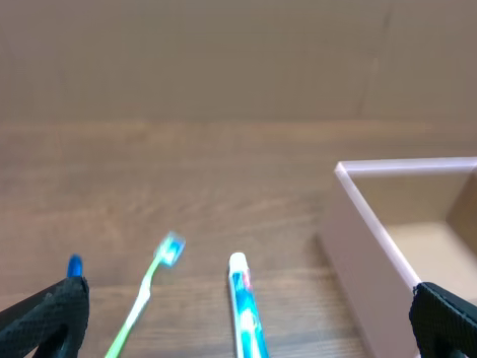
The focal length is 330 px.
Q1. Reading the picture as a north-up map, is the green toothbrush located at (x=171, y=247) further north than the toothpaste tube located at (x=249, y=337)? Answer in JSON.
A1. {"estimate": "yes"}

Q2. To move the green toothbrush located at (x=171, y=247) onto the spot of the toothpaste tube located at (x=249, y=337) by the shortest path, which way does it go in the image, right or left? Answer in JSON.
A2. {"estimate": "right"}

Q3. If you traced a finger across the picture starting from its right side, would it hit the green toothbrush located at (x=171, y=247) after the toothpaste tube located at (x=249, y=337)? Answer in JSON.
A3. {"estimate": "yes"}

